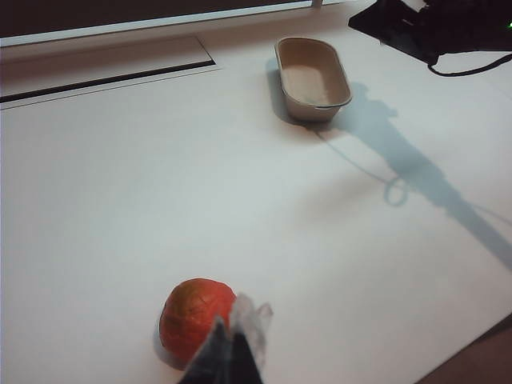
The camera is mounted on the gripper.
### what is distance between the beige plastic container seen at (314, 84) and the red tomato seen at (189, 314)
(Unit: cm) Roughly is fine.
about 49 cm

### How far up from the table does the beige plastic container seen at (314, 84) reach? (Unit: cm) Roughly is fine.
about 4 cm

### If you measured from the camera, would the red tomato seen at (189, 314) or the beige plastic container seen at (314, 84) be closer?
the red tomato

